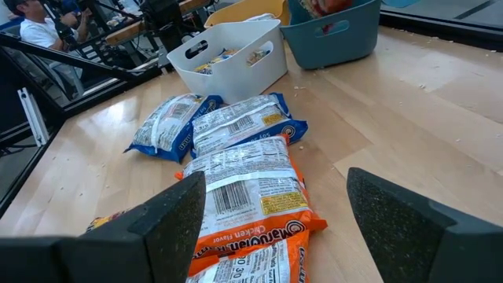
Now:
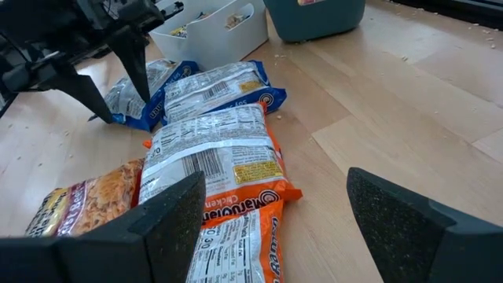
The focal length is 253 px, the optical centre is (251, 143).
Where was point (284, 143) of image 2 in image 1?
[307, 173]
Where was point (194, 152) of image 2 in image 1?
[223, 184]
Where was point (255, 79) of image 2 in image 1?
[277, 112]
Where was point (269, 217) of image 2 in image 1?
[296, 247]
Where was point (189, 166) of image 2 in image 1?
[218, 197]
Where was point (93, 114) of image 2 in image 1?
[127, 146]
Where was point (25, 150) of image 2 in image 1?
[67, 181]
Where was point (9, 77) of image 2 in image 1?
moved
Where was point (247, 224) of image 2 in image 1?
[276, 254]
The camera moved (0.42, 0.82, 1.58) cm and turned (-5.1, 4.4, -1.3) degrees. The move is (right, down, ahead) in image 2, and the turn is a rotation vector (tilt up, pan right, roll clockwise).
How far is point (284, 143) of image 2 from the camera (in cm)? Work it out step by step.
In image 1: (307, 173)
Lens distortion: small
Without the rotation = (307, 173) rotated by (5.1, -4.4, 1.3) degrees = (286, 151)
Parallax in y = 151 - 143 = 8 px, too small to triangulate
Depth by eye ≈ 25.5 cm
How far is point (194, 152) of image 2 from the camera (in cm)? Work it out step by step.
In image 1: (223, 184)
Lens distortion: small
Without the rotation = (223, 184) rotated by (5.1, -4.4, 1.3) degrees = (203, 161)
Parallax in x = 203 - 194 = 9 px, too small to triangulate
Depth by eye ≈ 20.8 cm
